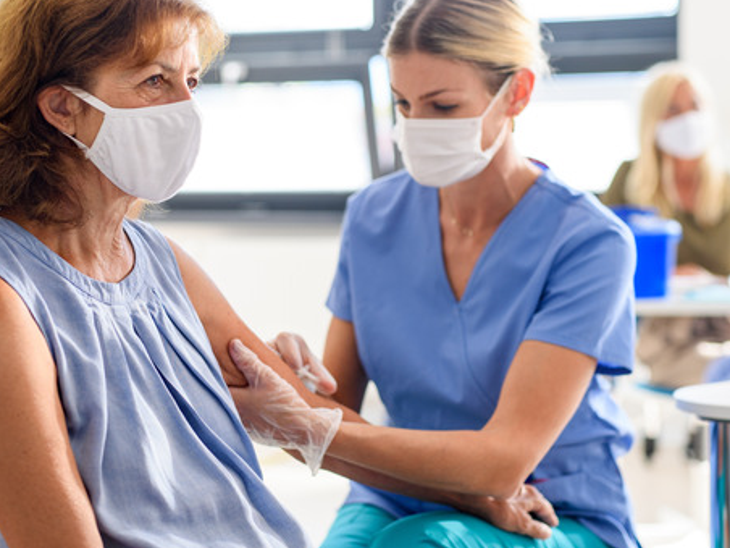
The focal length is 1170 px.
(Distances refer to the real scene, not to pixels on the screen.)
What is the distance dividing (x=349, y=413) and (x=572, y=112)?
3.55 meters

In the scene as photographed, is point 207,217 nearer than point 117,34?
No

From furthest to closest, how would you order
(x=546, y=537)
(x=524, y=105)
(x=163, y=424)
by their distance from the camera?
(x=524, y=105), (x=546, y=537), (x=163, y=424)

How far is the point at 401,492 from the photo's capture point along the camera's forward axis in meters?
1.55

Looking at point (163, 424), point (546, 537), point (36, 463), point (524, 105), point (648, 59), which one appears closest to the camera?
point (36, 463)

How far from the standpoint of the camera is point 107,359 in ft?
3.72

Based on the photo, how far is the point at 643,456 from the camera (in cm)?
417

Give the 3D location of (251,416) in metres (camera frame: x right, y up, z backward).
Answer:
(-0.14, -0.17, -1.42)

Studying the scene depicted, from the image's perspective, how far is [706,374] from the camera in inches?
132

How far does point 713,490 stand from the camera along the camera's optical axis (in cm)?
174

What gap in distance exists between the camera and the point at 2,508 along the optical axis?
3.27ft

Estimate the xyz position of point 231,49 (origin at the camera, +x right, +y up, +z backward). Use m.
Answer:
(-0.61, 1.03, -5.34)

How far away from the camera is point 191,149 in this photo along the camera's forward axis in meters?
1.29

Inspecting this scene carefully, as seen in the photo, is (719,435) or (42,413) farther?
(719,435)

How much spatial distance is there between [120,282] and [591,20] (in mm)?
3866

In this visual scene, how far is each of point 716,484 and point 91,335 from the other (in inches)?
40.0

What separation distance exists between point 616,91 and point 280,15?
1558 mm

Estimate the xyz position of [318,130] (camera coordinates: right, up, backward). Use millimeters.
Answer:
(-206, 642, -5227)

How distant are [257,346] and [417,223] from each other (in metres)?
0.41

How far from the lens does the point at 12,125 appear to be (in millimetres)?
1159

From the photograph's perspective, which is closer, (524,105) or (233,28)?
(524,105)

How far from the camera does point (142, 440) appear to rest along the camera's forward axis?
1.12 meters

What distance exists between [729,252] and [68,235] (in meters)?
2.98
